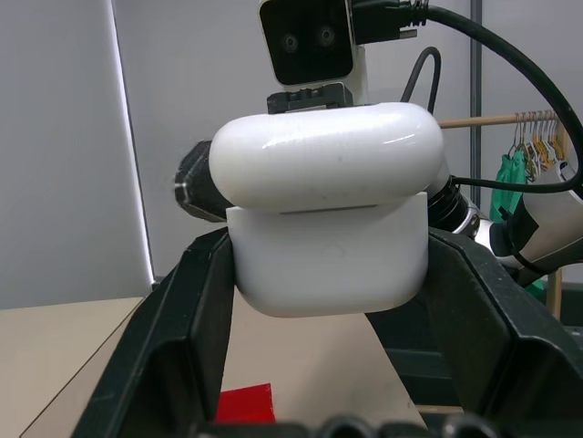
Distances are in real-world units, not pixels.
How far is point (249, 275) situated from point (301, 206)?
0.024 meters

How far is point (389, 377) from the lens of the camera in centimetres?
38.3

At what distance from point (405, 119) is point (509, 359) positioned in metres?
0.048

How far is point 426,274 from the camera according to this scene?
0.091 metres

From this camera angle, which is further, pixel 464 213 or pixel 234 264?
pixel 464 213

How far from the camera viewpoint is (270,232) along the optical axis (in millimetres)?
87

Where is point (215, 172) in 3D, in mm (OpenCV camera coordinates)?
(-17, -11, 78)

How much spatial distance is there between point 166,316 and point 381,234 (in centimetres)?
5.1

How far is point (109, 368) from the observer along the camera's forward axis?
0.201 feet

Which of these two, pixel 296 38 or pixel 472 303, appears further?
pixel 296 38

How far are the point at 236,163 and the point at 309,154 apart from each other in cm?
1.5

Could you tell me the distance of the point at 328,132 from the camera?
7.2cm

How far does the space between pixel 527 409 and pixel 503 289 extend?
21mm

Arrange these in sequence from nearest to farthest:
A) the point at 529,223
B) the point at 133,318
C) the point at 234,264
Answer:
the point at 133,318, the point at 234,264, the point at 529,223

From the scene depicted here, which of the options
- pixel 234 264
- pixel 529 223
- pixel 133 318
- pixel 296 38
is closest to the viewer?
pixel 133 318

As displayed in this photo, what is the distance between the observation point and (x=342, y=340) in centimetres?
46.7

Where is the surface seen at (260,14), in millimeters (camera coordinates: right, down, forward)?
(-15, -94, 161)

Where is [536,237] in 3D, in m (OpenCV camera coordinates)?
(0.197, 0.014, 0.287)

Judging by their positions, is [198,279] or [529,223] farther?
[529,223]

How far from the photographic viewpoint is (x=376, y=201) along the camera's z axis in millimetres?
78

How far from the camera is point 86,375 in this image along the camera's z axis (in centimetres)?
45.5

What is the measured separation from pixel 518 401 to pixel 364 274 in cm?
3.8

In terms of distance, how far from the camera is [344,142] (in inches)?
2.82
